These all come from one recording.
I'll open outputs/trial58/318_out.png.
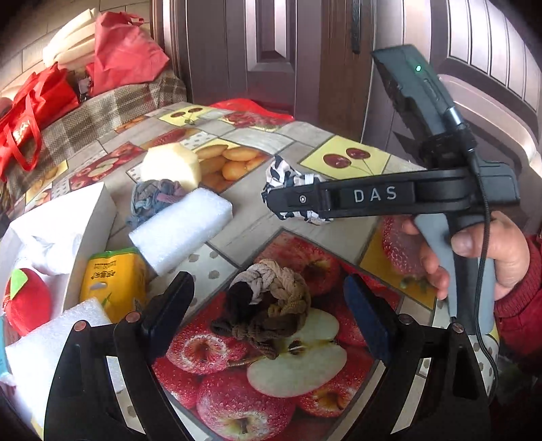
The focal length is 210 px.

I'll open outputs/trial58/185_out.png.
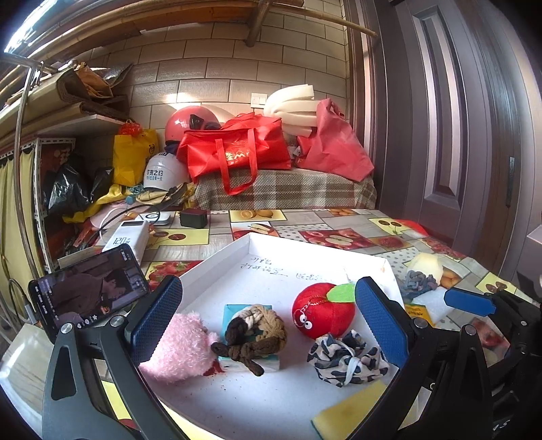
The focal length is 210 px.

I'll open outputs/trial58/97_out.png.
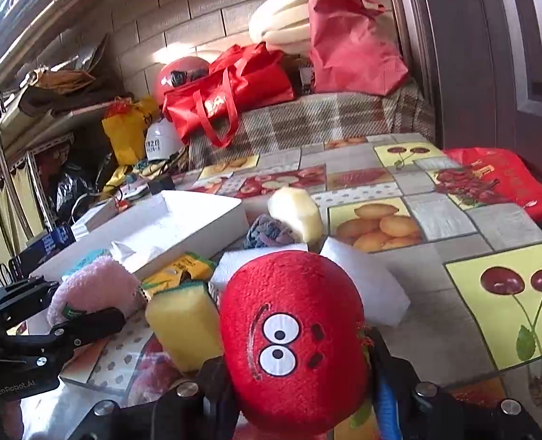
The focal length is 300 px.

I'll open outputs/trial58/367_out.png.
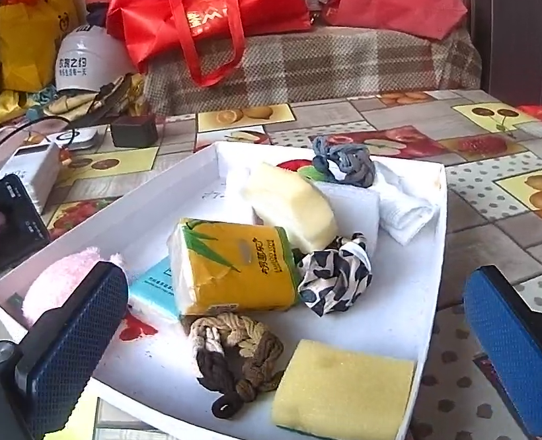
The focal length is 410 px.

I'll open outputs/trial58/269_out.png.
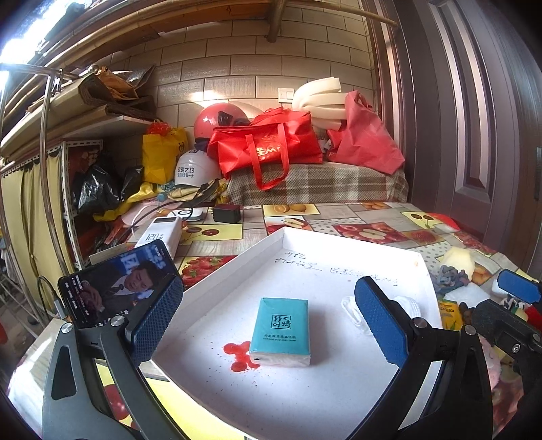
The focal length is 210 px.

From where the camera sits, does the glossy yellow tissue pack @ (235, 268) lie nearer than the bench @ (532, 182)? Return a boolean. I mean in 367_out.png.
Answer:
true
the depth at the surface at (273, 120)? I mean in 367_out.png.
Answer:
It's 63.6cm away.
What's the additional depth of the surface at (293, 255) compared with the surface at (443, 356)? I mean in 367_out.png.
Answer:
by 4.4cm
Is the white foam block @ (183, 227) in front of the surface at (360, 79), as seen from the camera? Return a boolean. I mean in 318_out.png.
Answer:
true
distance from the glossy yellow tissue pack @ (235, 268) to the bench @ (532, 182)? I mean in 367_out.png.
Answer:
~35.7cm
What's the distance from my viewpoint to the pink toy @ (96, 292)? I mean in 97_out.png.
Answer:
The camera is 16.7cm from the pink toy @ (96, 292).
